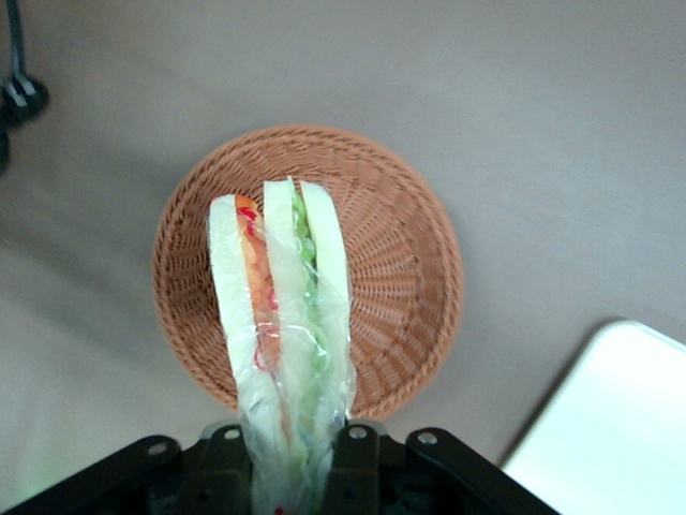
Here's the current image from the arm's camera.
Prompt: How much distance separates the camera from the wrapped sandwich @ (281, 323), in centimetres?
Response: Approx. 12.7 centimetres

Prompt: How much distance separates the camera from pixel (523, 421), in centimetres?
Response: Approx. 44.6 centimetres

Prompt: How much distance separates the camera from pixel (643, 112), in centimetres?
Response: Approx. 37.4 centimetres

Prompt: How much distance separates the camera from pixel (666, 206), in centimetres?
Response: Approx. 38.8 centimetres

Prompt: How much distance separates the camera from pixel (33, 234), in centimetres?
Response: Approx. 46.5 centimetres

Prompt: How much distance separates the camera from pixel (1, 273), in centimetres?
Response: Approx. 47.9 centimetres

